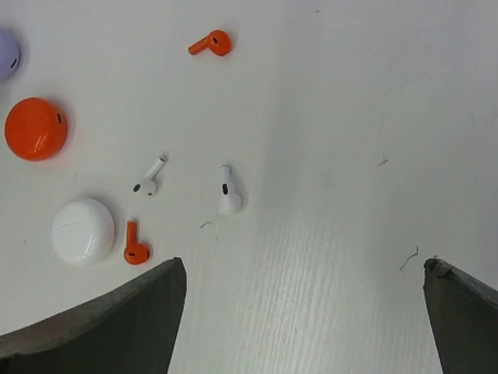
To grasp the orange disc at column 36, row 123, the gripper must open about 0.046m.
